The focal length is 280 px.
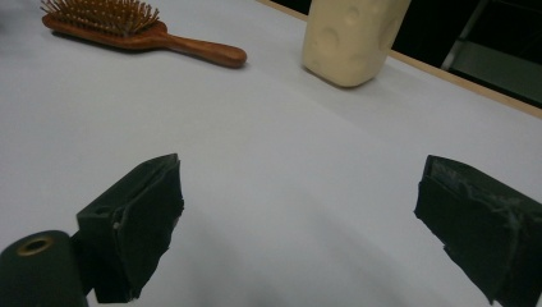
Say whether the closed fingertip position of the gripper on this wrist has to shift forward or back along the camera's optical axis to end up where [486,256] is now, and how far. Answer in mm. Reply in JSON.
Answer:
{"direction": "back", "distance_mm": 49}

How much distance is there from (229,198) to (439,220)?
130 millimetres

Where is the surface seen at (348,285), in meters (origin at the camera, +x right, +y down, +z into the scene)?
(0.042, 0.072, 0.150)

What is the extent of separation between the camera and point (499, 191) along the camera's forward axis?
0.064 m

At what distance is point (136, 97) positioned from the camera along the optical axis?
0.834ft

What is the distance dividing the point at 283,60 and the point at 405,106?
15.8 centimetres

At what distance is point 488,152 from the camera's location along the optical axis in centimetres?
26.3

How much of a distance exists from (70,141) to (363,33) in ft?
0.889

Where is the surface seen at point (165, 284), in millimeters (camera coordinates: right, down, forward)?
(-53, 66, 139)

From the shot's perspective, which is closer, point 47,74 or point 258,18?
point 47,74

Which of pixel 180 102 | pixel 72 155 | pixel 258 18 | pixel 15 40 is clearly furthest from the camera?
pixel 258 18

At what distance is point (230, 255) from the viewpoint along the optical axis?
155 mm

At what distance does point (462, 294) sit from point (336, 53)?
236 millimetres

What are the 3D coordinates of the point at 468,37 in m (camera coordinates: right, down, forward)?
(1.000, -0.583, 1.392)

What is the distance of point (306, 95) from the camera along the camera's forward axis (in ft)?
0.984

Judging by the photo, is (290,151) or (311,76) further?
(311,76)

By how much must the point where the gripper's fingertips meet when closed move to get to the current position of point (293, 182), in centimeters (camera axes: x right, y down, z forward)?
(0.8, 1.5, 9.0)

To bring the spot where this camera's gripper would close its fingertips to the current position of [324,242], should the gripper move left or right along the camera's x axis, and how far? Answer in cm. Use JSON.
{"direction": "right", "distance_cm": 2.4}

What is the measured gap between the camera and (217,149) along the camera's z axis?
0.219m

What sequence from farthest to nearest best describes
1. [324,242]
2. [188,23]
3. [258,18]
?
[258,18], [188,23], [324,242]

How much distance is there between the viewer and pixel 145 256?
6.9 cm

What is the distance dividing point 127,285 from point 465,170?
0.088m

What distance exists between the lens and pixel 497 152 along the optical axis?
0.265 metres

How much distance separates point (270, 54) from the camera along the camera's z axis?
36.8cm

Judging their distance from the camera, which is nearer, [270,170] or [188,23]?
[270,170]

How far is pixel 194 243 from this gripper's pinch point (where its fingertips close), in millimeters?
82

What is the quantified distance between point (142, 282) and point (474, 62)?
1.791 meters
